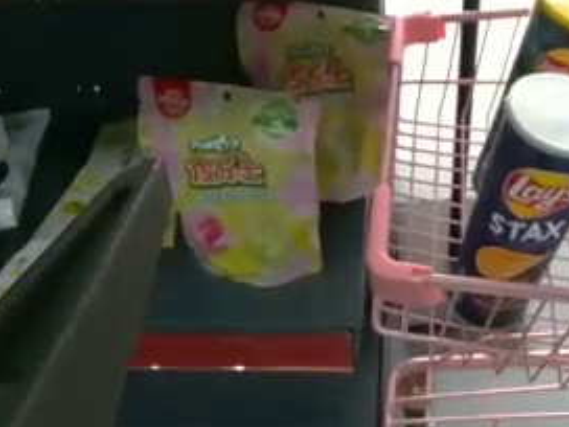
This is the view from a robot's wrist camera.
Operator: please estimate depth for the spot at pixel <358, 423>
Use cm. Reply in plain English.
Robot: The spot at pixel <358, 423> lies at roughly 99.5 cm from the camera.
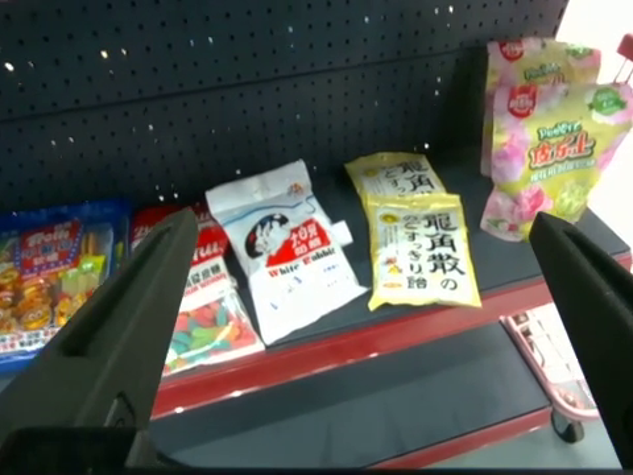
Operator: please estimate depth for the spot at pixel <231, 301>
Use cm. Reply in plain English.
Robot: The spot at pixel <231, 301> lies at roughly 49.8 cm from the camera.
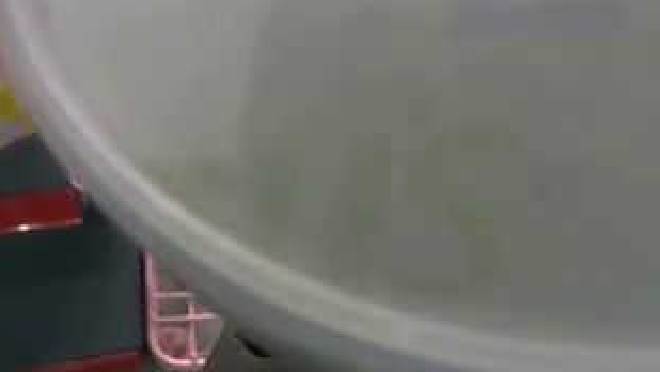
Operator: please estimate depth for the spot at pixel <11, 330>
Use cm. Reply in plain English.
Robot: The spot at pixel <11, 330> lies at roughly 107.5 cm from the camera.
